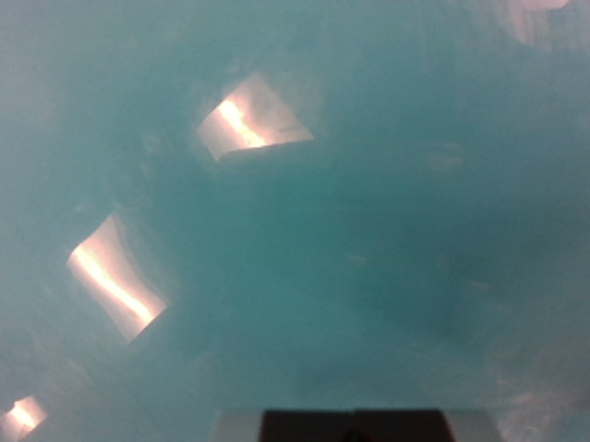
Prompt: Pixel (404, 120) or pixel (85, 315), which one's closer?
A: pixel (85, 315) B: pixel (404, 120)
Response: B

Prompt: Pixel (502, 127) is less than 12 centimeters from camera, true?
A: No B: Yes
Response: B

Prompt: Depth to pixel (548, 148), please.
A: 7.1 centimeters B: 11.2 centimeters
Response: A

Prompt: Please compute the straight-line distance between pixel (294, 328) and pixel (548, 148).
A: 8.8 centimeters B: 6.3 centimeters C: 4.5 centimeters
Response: C

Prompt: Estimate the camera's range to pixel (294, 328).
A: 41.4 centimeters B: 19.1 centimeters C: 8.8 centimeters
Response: C

